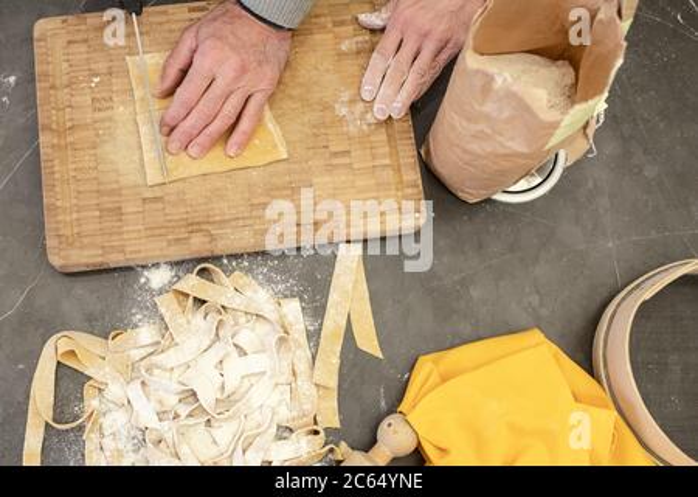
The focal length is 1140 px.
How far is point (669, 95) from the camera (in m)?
1.19
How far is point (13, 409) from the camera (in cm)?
108.2
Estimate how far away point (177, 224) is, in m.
1.09
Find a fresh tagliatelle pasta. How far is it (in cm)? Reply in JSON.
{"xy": [191, 381], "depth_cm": 106.5}
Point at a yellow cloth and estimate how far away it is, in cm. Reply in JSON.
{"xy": [515, 407], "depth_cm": 103.9}
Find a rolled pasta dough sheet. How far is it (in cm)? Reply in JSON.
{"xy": [183, 163], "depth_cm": 109.9}
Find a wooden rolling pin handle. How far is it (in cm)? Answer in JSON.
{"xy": [387, 443], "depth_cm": 104.3}
